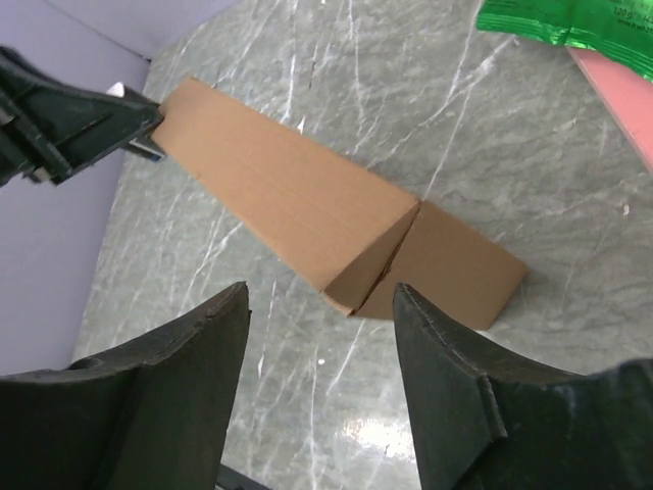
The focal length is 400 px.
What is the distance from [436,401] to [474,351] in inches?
0.58

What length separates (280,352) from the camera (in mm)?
443

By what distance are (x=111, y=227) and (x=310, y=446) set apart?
620 millimetres

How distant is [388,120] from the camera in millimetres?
435

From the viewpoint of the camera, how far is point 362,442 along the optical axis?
359mm

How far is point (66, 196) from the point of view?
2.540ft

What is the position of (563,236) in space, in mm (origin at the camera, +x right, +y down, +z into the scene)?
(175, -5, 303)

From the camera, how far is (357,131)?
0.457m

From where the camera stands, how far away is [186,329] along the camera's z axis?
0.318 feet

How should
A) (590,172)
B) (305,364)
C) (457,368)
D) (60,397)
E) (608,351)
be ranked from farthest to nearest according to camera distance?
1. (305,364)
2. (590,172)
3. (608,351)
4. (457,368)
5. (60,397)

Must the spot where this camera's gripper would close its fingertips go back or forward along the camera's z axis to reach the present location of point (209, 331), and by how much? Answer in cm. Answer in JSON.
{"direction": "back", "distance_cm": 4.7}

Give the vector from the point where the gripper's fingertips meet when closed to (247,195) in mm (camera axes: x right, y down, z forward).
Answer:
(-43, -45, 73)

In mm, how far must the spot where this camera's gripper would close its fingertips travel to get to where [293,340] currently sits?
302

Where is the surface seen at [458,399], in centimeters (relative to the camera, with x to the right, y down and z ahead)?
(2.2, 2.8, 7.1)

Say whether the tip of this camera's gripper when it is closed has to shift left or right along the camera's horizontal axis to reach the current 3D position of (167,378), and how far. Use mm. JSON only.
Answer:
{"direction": "left", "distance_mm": 28}

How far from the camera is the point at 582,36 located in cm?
27.6

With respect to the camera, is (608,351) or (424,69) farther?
(424,69)

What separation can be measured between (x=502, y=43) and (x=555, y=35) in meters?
0.093

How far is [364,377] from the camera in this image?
374 millimetres

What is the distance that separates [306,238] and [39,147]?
0.236 m

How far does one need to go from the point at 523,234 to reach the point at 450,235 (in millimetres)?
149

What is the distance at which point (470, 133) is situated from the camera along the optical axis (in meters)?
0.372

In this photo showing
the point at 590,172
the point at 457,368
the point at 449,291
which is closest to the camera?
the point at 457,368

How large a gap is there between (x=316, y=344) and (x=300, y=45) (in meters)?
0.413

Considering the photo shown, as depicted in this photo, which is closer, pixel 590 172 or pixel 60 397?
pixel 60 397

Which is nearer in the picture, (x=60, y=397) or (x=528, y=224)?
(x=60, y=397)

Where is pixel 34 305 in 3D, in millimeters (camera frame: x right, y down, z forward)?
(-549, 115, 726)
